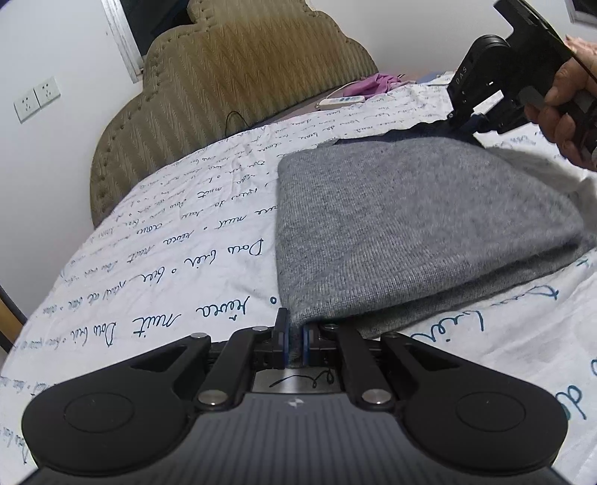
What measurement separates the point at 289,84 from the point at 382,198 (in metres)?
1.282

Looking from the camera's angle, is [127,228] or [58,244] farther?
[58,244]

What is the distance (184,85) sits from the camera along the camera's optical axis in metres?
0.845

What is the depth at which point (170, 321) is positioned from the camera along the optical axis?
18.3 cm

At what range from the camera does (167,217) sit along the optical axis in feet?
1.231

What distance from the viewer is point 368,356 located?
8.0cm

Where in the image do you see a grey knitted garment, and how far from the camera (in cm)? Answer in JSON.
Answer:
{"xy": [410, 216], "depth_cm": 15.3}

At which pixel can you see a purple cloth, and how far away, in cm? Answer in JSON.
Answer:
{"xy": [373, 82], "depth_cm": 86.3}

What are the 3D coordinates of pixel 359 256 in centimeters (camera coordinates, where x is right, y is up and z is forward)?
(3.3, -0.5, 14.2)

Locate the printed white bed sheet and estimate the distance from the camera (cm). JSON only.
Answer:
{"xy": [168, 261], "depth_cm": 25.6}

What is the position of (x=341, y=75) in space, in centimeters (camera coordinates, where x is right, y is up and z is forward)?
(28.6, 106.7, 147.2)

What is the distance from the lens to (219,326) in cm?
16.8

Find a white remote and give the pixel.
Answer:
[340, 102]

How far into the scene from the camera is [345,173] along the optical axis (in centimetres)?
21.3

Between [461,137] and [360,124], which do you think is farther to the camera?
[360,124]

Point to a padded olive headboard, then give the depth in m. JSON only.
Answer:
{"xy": [243, 75], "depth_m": 1.007}

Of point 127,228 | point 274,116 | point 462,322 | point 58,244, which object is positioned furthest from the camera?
point 274,116

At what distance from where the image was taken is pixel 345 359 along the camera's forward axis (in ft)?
0.257

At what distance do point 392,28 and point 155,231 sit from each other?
213.3cm

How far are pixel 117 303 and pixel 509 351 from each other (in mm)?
300

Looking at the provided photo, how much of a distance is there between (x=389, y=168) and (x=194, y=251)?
0.189 m

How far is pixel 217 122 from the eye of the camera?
0.979m
